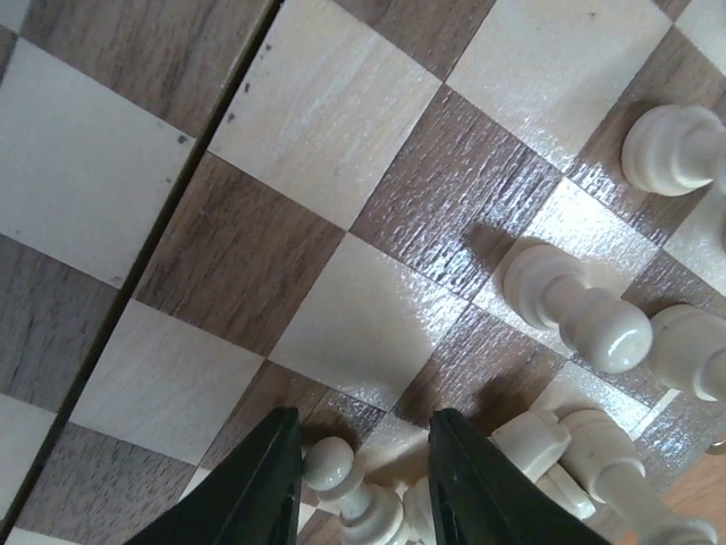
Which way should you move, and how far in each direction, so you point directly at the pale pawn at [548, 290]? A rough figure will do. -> Right 3 cm / up 4 cm
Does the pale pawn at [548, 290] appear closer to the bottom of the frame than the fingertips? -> No
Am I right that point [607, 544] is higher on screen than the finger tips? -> No
